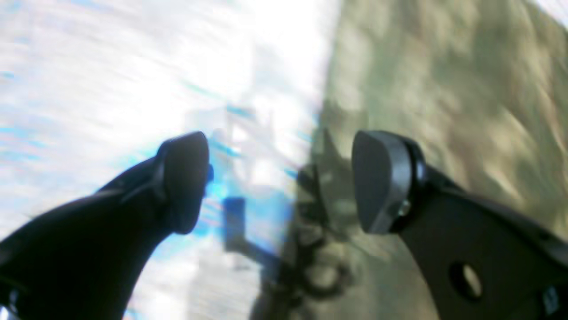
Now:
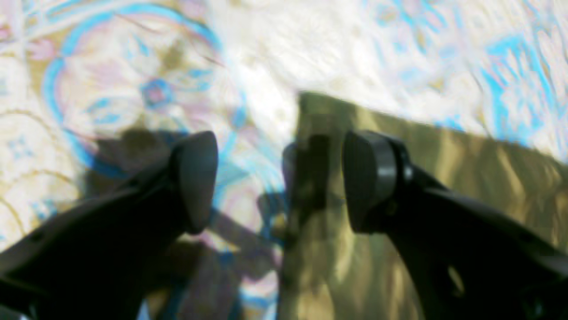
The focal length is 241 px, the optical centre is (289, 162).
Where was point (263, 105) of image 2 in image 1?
[290, 50]
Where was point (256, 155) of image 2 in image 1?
[287, 81]
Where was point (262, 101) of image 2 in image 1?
[290, 47]
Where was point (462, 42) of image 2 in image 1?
out of view
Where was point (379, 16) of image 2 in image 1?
out of view
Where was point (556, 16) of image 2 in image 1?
out of view
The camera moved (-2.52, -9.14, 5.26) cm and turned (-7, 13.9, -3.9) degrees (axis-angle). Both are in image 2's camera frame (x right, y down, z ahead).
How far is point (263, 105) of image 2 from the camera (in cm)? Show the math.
Same point in image 1: (290, 50)
Lens distortion: small
With the camera's turn undone = (290, 50) rotated by (7, -13.9, 3.9) degrees = (238, 6)
Shift in y = 6 - 105 = -99 px
Pixels from centre = 6 - 162 = -156 px
Depth = (focal length * move down - pixels from centre * move ahead) / shift = (241 * (-9.14) - (-156) * 5.26) / (-99) = (-2202.74 - (-820.56)) / (-99) = -1382.18 / (-99) = 14.0 cm
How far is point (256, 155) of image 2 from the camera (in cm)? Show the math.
Same point in image 1: (287, 81)
Lens distortion: small
With the camera's turn undone = (287, 81) rotated by (7, -13.9, 3.9) degrees = (233, 41)
Shift in y = 41 - 155 = -114 px
Pixels from centre = 41 - 162 = -121 px
Depth = (focal length * move down - pixels from centre * move ahead) / shift = (241 * (-9.14) - (-121) * 5.26) / (-114) = (-2202.74 - (-636.46)) / (-114) = -1566.28 / (-114) = 13.7 cm
